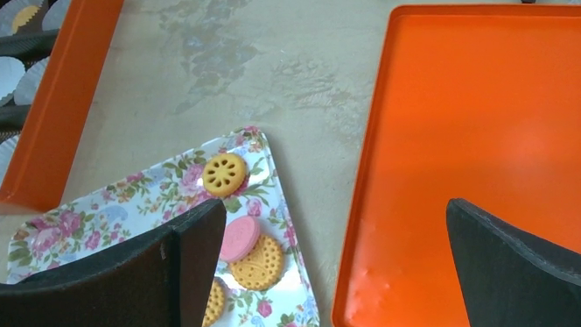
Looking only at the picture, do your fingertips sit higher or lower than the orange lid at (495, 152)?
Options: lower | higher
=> lower
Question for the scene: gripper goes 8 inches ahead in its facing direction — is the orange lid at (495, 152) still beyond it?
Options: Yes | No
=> No
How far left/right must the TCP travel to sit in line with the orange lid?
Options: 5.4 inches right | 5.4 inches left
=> 5.4 inches right
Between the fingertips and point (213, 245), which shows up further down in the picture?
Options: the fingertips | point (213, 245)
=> point (213, 245)
